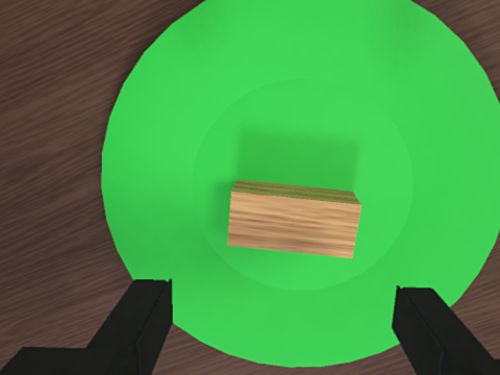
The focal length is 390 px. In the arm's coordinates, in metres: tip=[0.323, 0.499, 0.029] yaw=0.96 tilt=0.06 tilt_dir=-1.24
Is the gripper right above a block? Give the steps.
Block: at (293, 218)
Going straight down, the gripper lands at: (282, 234)
Gap right in the picture ≈ 0.006 m
Gap up in the picture ≈ 0.011 m
Picture right, in the arm's axes = (cos(yaw), sin(yaw)) = (cos(0.96), sin(0.96)) = (0.574, 0.819)
Picture up, in the arm's axes = (-sin(yaw), cos(yaw)) = (-0.819, 0.574)
Move = gap right × picture right + gap up × picture up = 0.006 × (0.574, 0.819) + 0.011 × (-0.819, 0.574) = (-0.006, 0.011) m
Goal = tip + move = (0.323, 0.499) + (-0.006, 0.011) = (0.317, 0.510) m
Length of the move = √((-0.006)² + 0.011²) = 0.013 m
Lined up (within 0.02 m)? 0.013 < 0.02, so yes
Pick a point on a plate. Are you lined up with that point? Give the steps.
Plate: at (313, 126)
Going straight down, the gripper lands at: (282, 234)
Gap right in the picture ≈ 0.015 m
Gap up in the picture ≈ 0.058 m
Picture right, in the arm's axes = (cos(yaw), sin(yaw)) = (cos(0.96), sin(0.96)) = (0.574, 0.819)
Picture up, in the arm's axes = (-sin(yaw), cos(yaw)) = (-0.819, 0.574)
Move = gap right × picture right + gap up × picture up = 0.015 × (0.574, 0.819) + 0.058 × (-0.819, 0.574) = (-0.039, 0.046) m
Goal = tip + move = (0.323, 0.499) + (-0.039, 0.046) = (0.284, 0.545) m
Length of the move = √((-0.039)² + 0.046²) = 0.060 m
Lined up (within 0.02 m)? 0.060 ≥ 0.02, so no
